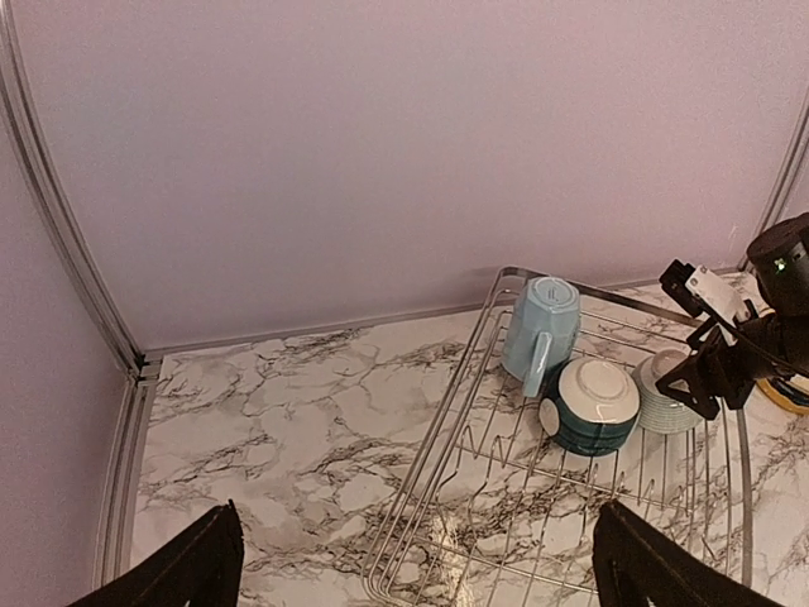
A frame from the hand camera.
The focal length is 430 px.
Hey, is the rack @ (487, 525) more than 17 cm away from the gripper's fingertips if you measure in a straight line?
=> Yep.
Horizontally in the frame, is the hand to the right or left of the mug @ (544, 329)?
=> Left.
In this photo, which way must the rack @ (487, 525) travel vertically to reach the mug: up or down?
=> Up.
